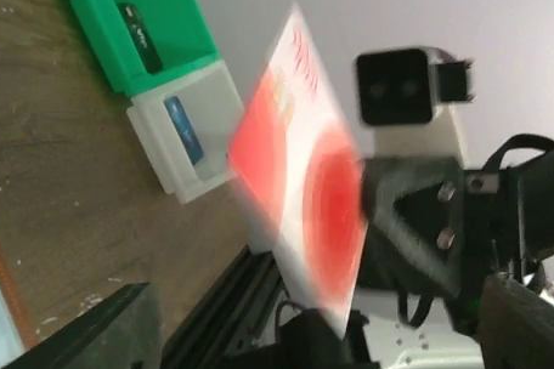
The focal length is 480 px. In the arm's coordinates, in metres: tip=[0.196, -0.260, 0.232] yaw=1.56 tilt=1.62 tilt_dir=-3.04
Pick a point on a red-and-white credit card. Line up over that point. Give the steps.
Red-and-white credit card: pixel (294, 159)
Spot straight below the gripper: left of the picture
Gap right in the picture ≈ -0.019 m (measured in the arm's xy plane; from this camera angle, the point appears right of the landing spot)
Gap up in the picture ≈ 0.036 m
Picture right, in the arm's axes = (cos(yaw), sin(yaw)) = (cos(1.56), sin(1.56)) = (0.011, 1.000)
Picture up, in the arm's axes = (-sin(yaw), cos(yaw)) = (-1.000, 0.011)
Move = gap right · picture right + gap up · picture up = -0.019 · (0.011, 1.000) + 0.036 · (-1.000, 0.011) = (-0.036, -0.019) m
Target = tip + move = (0.196, -0.260) + (-0.036, -0.019) = (0.160, -0.279) m
Distance to move = √((-0.036)² + (-0.019)²) = 0.041 m
Lined up before moving (within 0.02 m)? 0.041 ≥ 0.02, so no
